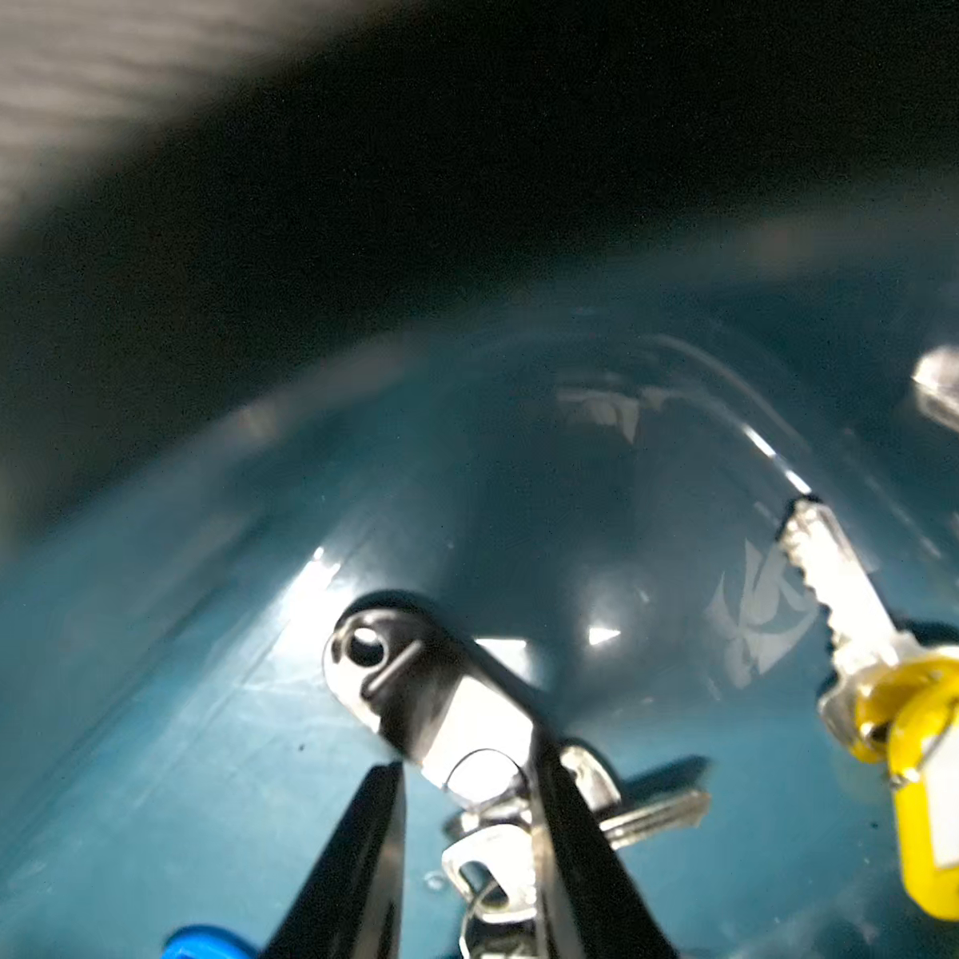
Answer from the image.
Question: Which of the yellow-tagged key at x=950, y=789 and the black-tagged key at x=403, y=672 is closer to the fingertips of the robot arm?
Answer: The black-tagged key.

